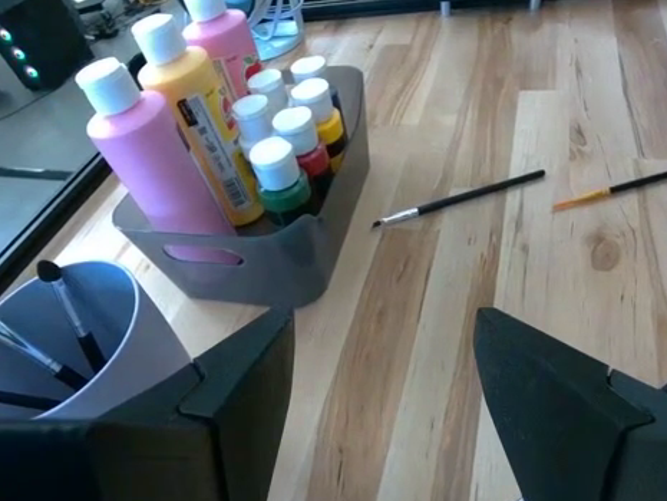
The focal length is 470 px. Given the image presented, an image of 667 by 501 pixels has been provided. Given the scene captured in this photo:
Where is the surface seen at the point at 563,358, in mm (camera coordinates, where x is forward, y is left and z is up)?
(76, -38, -18)

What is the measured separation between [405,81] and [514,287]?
0.970 feet

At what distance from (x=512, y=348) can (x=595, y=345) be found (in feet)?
0.715

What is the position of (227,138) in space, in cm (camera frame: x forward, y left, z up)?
(33.0, 7.5, 7.9)

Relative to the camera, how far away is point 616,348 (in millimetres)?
257

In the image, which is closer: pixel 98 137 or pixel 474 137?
pixel 98 137

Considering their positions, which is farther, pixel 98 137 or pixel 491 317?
pixel 98 137

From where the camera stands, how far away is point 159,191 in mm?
291

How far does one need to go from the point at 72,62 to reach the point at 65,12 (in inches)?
12.60

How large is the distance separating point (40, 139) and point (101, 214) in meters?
2.710

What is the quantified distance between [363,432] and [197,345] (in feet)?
0.446

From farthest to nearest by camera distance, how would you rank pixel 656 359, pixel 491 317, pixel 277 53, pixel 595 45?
pixel 277 53
pixel 595 45
pixel 656 359
pixel 491 317

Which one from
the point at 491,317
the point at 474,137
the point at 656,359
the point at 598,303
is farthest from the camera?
the point at 474,137

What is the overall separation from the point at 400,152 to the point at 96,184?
0.321 metres

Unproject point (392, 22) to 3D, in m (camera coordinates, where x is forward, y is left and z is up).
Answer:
(0.616, -0.078, 0.303)

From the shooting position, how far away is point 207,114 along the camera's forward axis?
1.027 ft

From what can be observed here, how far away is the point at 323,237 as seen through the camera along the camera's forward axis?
0.309 metres

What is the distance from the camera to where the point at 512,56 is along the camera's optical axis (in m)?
0.491

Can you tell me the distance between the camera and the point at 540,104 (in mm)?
426

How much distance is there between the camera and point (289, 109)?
305 millimetres

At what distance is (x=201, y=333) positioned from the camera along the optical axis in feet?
1.088

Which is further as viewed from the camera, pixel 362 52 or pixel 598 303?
pixel 362 52

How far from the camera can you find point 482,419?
0.247m
